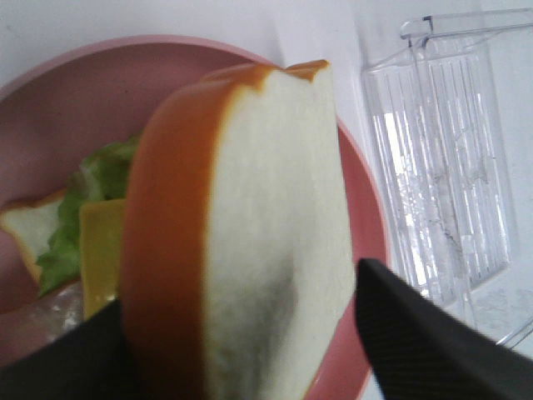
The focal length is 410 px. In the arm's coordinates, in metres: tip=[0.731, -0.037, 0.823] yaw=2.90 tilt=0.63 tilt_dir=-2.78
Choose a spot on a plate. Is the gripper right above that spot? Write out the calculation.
Plate: at (93, 96)
Where the gripper would land: (165, 243)
Offset right in the image ≈ -0.034 m
Offset up in the image ≈ 0.064 m
Image right, in the arm's axes = (cos(yaw), sin(yaw)) = (cos(2.90), sin(2.90)) = (-0.971, 0.239)
Image up, in the arm's axes = (-sin(yaw), cos(yaw)) = (-0.239, -0.971)
Move = offset right × image right + offset up × image up = -0.034 × (-0.971, 0.239) + 0.064 × (-0.239, -0.971) = (0.018, -0.070) m
New position = tip + move = (0.731, -0.037) + (0.018, -0.070) = (0.749, -0.107) m
Length of the move = √(0.018² + (-0.070)²) = 0.072 m
Lined up (within 0.02 m)? 0.072 ≥ 0.02, so no
